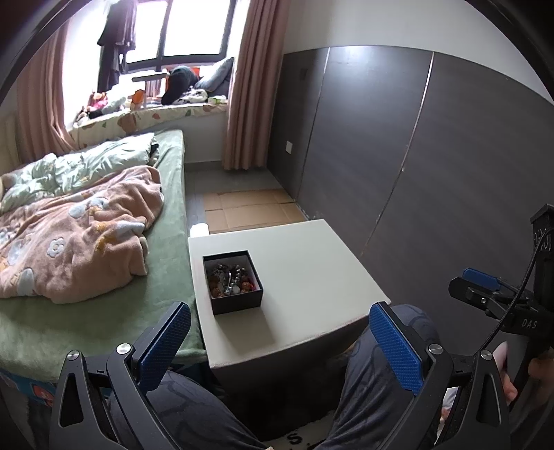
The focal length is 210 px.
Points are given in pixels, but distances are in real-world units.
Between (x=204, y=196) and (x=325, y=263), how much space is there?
50.47 inches

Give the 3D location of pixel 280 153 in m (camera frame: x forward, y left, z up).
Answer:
(1.768, -0.014, 0.761)

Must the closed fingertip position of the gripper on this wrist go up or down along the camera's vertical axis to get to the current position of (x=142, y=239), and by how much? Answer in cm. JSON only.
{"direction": "up", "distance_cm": 3.8}

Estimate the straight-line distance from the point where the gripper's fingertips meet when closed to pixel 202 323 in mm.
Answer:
320

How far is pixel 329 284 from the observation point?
0.510 metres

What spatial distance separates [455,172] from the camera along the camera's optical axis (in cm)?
51.3

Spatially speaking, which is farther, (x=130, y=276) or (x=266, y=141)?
(x=266, y=141)

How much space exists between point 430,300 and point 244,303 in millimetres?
740

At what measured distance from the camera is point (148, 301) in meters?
0.388

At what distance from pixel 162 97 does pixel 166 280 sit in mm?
1904

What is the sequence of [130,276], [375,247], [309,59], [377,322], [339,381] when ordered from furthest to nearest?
[309,59]
[375,247]
[339,381]
[130,276]
[377,322]

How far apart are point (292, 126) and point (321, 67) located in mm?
558

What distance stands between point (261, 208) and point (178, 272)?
3.655 feet

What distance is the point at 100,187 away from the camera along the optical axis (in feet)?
2.092

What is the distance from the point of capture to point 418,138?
24.47 inches

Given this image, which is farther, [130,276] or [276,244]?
[276,244]

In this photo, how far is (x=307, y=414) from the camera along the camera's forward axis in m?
0.589

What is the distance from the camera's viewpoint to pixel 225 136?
5.408 ft

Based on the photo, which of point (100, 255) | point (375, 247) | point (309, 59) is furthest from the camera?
point (309, 59)

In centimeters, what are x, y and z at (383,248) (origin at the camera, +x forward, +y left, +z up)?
(90.6, -48.4, -3.8)

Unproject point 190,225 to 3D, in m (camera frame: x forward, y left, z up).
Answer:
(1.280, 0.560, 0.093)

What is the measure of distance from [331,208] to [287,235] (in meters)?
0.691

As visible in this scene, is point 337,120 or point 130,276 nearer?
point 130,276

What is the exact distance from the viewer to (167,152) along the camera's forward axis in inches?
40.96

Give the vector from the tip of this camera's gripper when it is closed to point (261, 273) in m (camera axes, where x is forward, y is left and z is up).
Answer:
(0.376, 0.041, -0.046)

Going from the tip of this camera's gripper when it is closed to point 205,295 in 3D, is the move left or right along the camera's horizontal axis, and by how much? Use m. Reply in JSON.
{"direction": "left", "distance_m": 0.159}

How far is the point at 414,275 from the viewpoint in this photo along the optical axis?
2.457ft
